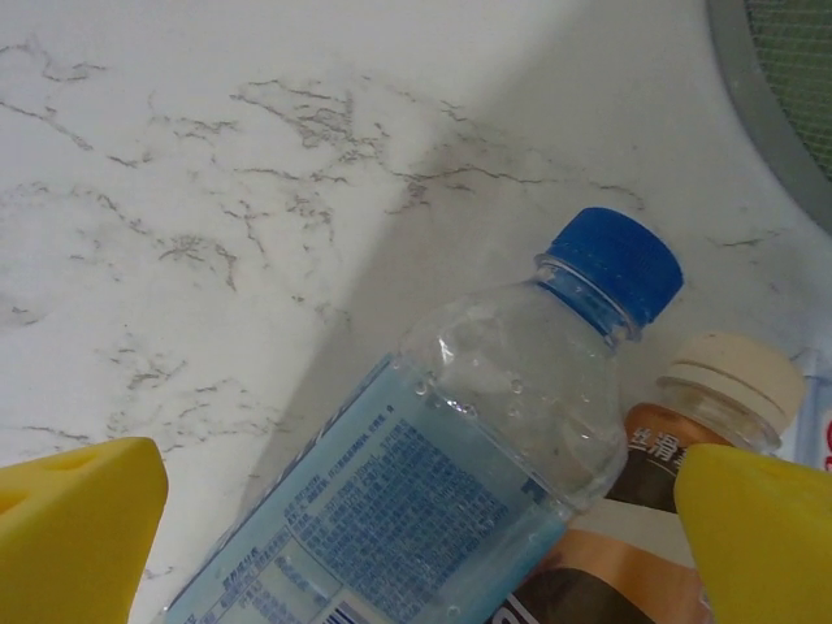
Estimate how much forward motion is left before the fingertips draw level with the blue cap at 616,264. A rough figure will do.
44 millimeters
which direction should the robot hand go, and how much, to face the blue cap at 616,264 straight on
A rough figure will do.
47 millimeters right, 22 millimeters up
